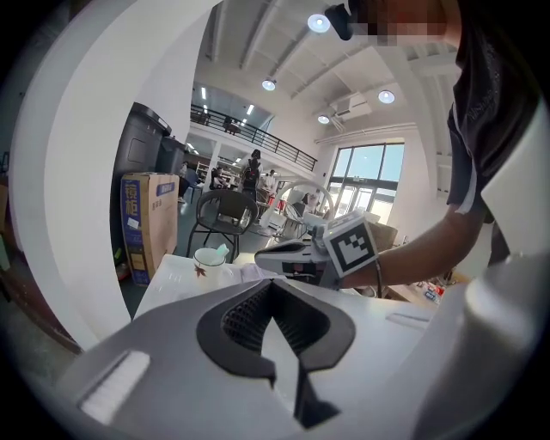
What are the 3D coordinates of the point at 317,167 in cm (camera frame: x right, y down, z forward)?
(258.3, -298.6, 708.0)

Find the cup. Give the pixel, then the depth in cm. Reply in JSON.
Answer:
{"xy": [208, 259], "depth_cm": 28.2}

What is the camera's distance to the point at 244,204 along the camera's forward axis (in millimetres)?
1306

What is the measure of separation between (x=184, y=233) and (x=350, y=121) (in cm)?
762.9

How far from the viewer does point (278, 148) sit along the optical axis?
20.315 ft

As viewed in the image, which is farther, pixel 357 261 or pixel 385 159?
pixel 385 159

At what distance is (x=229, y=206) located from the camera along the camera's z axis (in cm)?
128.0

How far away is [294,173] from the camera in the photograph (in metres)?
6.96

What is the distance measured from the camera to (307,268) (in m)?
0.19

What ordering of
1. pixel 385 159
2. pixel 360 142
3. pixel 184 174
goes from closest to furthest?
pixel 184 174 → pixel 385 159 → pixel 360 142

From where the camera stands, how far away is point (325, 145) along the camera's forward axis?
6.67 metres

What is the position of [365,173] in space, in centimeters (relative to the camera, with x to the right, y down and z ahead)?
(408.3, -199.4, 486.9)

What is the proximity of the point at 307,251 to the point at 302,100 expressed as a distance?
304.23 inches

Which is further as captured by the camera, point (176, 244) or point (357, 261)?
point (176, 244)

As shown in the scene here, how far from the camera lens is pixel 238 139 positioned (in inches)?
208.21

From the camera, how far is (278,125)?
5.54m

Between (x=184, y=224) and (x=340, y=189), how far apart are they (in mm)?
6424

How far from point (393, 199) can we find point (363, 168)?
2.08m
